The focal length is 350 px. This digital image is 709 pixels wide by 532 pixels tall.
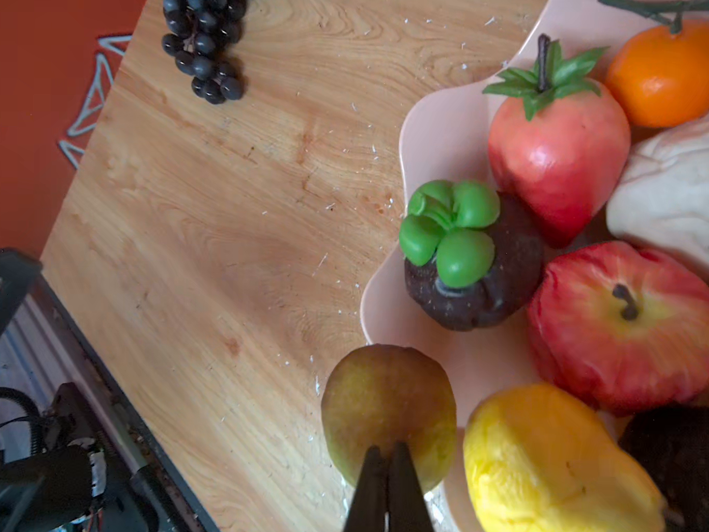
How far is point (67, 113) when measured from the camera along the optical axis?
1.614 feet

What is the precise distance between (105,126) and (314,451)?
44.0 cm

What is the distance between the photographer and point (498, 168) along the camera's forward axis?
6.09 inches

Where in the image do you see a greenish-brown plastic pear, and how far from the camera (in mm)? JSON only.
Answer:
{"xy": [386, 398], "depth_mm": 112}

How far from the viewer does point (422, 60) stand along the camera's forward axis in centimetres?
24.9

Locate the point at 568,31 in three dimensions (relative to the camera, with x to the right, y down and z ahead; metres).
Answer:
(0.098, -0.100, 0.149)

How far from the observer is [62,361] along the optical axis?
44.6cm

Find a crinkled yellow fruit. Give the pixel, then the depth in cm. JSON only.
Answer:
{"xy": [547, 485], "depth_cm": 10.6}

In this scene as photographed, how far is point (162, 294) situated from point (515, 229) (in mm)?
341

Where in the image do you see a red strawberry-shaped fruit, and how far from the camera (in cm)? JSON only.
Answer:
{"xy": [558, 161], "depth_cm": 12.9}

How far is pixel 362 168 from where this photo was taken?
26.5 centimetres

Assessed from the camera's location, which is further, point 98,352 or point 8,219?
point 8,219

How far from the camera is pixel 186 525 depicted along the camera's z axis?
1.072 ft

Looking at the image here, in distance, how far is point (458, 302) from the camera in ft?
0.450

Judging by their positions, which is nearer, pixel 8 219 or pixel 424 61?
pixel 424 61

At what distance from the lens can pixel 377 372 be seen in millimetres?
118

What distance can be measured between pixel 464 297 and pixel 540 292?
3.4 centimetres

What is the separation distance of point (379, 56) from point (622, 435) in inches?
10.60

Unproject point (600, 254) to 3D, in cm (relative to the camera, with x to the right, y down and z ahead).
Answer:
(9.9, -0.4, 13.1)

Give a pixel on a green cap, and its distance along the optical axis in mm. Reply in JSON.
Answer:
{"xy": [467, 263], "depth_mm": 126}

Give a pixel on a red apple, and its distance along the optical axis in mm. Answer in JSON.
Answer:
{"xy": [628, 328], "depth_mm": 116}

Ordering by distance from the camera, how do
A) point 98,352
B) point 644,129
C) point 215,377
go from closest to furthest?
point 644,129, point 215,377, point 98,352
